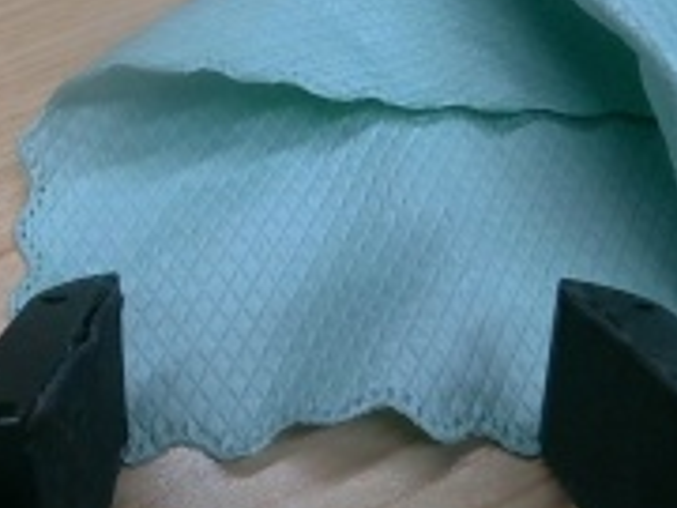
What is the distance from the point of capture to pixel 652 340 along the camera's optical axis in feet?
0.264

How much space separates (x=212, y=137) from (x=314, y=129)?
0.015 m

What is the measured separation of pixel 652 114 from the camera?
123 mm

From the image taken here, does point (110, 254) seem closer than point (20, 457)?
No

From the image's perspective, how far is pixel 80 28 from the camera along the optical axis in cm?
14.6

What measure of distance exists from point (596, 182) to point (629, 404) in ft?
0.151

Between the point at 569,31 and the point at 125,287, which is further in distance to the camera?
the point at 569,31

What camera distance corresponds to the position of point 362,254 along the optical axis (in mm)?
104

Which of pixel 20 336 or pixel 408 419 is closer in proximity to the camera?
pixel 20 336

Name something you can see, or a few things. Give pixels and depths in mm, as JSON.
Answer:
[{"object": "cloth", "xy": [509, 182], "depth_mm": 116}]

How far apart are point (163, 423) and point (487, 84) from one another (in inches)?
2.66

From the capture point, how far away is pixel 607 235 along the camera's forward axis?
0.111 m

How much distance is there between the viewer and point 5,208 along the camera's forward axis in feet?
0.391

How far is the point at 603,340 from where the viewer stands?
0.083 meters

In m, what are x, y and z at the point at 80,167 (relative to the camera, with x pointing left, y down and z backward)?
(0.037, -0.012, -0.114)

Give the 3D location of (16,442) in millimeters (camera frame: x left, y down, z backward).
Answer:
(26, 15, -63)

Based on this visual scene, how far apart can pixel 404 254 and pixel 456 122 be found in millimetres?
27

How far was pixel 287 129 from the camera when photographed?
0.389 feet
